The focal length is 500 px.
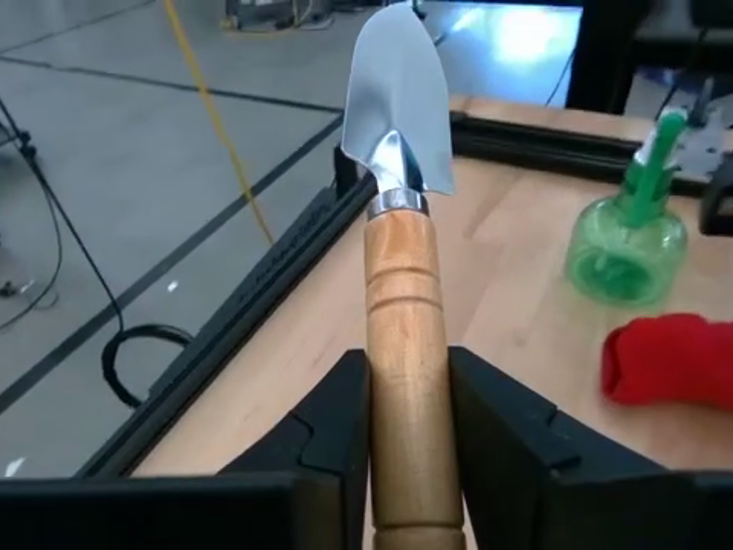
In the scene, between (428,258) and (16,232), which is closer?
(428,258)

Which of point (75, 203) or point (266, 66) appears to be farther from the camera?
point (266, 66)

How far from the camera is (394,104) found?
0.134 metres

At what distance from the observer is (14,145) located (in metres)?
2.852

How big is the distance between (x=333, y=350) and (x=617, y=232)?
24.4 centimetres

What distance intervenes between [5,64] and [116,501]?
206.66 inches

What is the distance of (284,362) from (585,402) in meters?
0.225

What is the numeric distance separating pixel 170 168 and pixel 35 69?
2.401 m

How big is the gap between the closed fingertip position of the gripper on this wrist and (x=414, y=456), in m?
0.026

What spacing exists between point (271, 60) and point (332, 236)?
3.516m

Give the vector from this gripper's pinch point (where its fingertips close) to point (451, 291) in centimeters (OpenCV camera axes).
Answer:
(6.8, -0.6, 33.3)

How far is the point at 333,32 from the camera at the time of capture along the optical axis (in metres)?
3.956

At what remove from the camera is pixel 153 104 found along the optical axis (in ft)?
10.426

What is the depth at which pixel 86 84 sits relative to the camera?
3.534 meters

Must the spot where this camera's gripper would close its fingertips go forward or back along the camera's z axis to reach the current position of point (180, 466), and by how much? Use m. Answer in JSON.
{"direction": "forward", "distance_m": 0.223}

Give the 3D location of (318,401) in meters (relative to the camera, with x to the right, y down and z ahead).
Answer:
(-0.008, 0.020, 0.078)

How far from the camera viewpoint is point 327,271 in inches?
18.65

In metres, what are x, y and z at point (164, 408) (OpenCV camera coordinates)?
(-0.145, 0.096, 0.349)

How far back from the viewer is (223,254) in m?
1.966

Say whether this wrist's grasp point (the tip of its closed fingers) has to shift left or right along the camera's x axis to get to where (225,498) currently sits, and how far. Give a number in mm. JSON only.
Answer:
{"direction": "left", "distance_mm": 18}

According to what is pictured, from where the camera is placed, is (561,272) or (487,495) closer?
(487,495)

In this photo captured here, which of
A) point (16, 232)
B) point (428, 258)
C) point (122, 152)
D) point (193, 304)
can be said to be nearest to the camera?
point (428, 258)

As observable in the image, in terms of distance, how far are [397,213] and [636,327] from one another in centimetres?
28.4

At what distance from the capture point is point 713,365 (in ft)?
1.020

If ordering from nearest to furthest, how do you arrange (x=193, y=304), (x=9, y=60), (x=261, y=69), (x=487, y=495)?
(x=487, y=495), (x=193, y=304), (x=261, y=69), (x=9, y=60)

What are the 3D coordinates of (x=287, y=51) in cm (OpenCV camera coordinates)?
(-59.6, -168.8, 372.1)

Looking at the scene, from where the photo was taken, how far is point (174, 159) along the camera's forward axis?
8.454 ft
